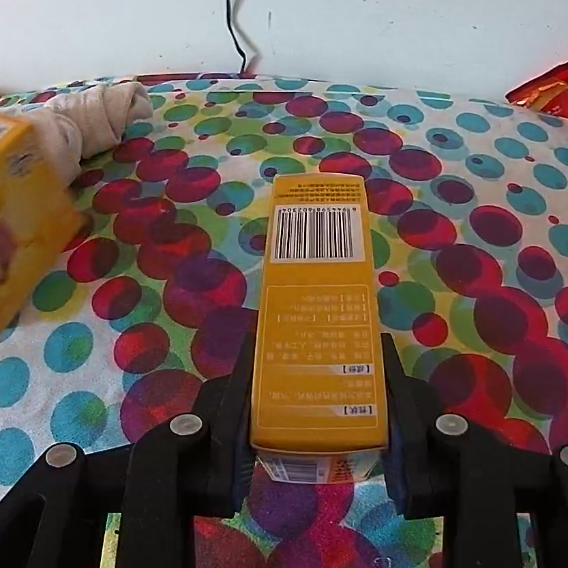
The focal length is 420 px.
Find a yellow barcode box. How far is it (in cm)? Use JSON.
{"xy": [318, 314], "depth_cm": 9.4}
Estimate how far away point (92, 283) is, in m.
0.17
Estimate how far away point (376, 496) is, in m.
0.11
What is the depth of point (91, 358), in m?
0.14
